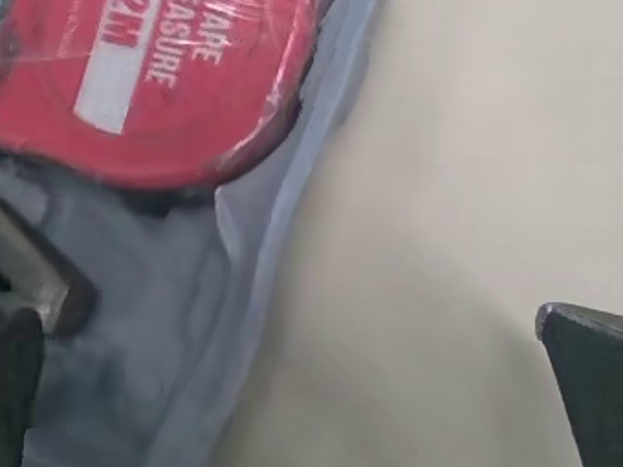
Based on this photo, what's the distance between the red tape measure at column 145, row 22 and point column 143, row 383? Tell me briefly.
Around 62 millimeters, point to point.

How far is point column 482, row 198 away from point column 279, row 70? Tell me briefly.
Straight line: 44 millimeters.

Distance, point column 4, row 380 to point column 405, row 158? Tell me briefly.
~81 millimeters

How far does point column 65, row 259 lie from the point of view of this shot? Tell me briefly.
Maybe 126 millimeters.

